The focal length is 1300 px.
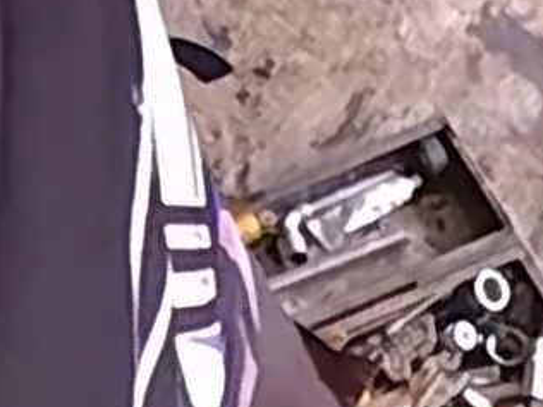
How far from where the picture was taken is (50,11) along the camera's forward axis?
0.295 metres

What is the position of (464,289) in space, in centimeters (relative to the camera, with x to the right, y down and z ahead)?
(20.9, 9.3, 141.1)

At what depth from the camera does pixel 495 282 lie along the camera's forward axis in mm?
1412

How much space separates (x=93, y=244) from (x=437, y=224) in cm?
112.8

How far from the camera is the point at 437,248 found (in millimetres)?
1444

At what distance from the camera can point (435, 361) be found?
4.538 feet

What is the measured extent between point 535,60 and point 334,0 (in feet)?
0.858

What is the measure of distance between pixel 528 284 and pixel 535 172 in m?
0.172

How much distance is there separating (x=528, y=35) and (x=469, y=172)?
244 millimetres

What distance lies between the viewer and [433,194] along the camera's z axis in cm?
147.0

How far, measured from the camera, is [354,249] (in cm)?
146.1

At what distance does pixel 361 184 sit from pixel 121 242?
3.695 ft

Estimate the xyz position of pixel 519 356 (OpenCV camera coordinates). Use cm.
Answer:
(26.3, 16.2, 138.5)

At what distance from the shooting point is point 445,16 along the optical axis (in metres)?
1.612

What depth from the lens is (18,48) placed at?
288mm

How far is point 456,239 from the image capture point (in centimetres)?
144.5

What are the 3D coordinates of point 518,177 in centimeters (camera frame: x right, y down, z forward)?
(28.9, -3.0, 152.2)
